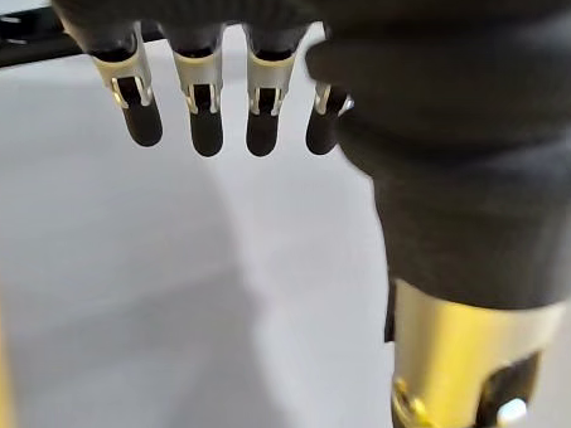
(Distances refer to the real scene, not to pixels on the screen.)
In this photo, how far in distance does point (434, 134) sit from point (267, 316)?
1.552ft

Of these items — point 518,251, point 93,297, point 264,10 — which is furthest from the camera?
point 93,297

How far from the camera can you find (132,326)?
493mm

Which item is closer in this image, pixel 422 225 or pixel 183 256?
pixel 422 225

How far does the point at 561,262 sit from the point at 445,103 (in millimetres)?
60

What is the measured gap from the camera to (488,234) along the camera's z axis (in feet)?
0.336

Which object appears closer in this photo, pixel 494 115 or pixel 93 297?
pixel 494 115

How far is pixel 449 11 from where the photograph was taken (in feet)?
0.261

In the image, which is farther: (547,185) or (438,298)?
(438,298)

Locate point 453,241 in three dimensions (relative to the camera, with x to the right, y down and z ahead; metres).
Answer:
(0.045, 0.008, 0.107)

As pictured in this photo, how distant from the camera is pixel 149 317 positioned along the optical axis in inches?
19.72

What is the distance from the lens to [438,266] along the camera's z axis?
0.378 ft

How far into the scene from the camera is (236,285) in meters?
0.540

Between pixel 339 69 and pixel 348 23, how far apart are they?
1.1cm

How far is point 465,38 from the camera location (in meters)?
0.082

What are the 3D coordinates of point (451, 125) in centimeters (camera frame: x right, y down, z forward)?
(3.7, -2.0, 9.1)

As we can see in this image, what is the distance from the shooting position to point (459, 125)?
0.090 metres

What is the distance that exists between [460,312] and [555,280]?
2.6 cm

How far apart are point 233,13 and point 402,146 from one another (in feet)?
0.170

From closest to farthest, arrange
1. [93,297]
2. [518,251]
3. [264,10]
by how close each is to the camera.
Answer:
1. [264,10]
2. [518,251]
3. [93,297]

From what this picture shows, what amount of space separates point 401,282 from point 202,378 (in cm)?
43.0

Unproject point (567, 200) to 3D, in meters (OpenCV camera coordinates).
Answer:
(0.067, -0.003, 0.097)

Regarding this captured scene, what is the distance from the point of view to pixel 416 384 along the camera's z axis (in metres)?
0.157
